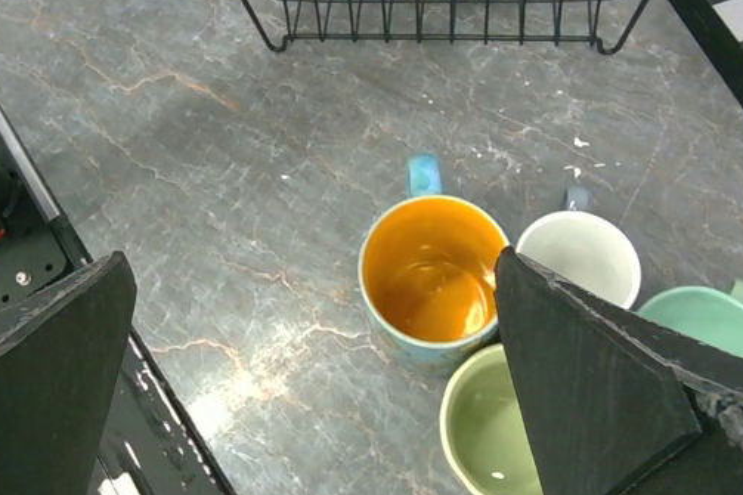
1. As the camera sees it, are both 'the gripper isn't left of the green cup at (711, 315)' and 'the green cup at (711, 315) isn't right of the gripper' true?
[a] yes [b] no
b
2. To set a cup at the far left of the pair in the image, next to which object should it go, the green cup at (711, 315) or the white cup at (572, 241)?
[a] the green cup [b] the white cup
b
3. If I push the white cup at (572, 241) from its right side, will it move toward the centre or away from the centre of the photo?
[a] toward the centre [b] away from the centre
a
